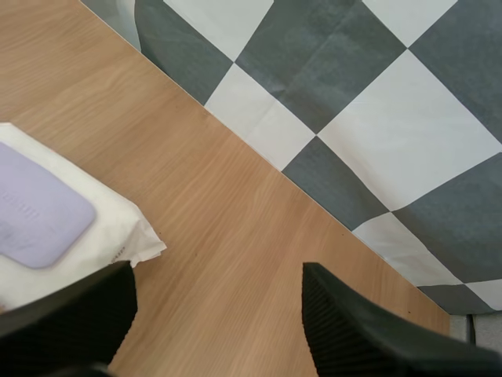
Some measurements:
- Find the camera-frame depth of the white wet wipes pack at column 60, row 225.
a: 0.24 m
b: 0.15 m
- a
